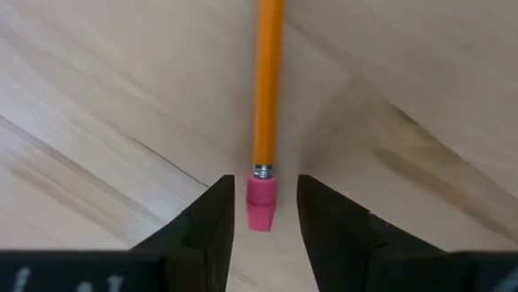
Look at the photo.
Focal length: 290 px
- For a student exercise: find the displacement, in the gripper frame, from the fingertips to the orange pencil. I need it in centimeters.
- 0.3 cm to the left, 0.3 cm up, 0.2 cm back
